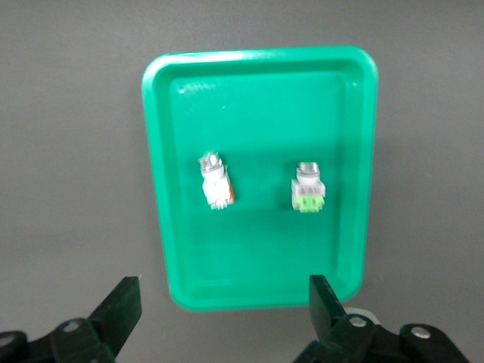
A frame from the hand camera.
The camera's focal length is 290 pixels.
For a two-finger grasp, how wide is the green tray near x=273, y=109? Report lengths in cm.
26.1 cm wide.
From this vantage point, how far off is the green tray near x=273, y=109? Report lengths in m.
I'd estimate 0.360 m.
